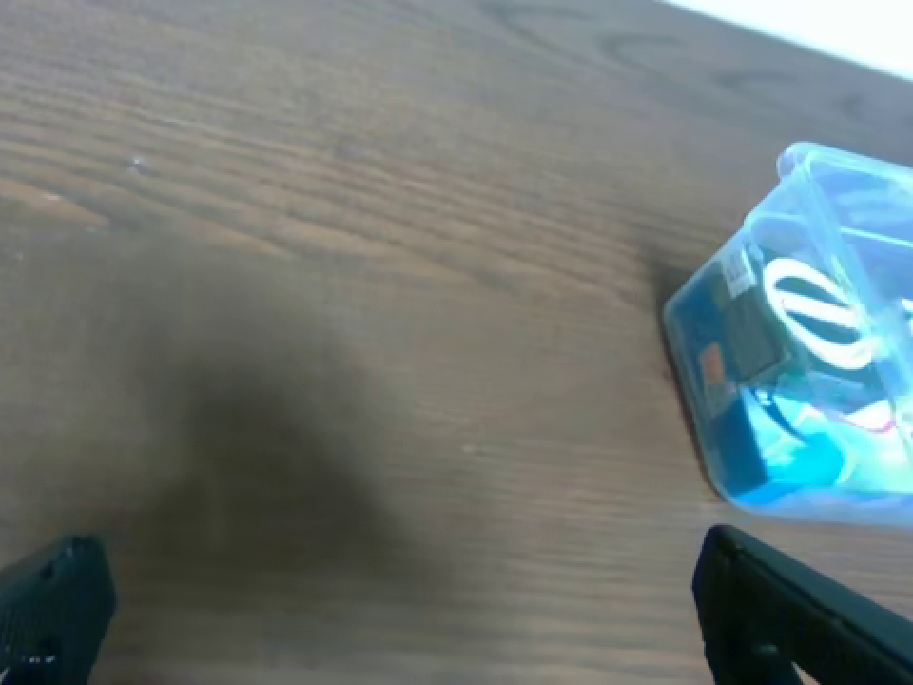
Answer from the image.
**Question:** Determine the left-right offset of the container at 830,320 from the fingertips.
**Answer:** 19 centimeters to the right

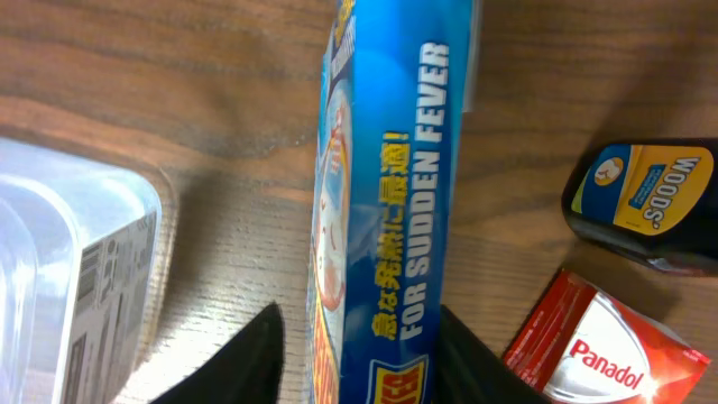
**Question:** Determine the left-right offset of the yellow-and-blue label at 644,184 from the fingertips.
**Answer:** 11 centimeters to the right

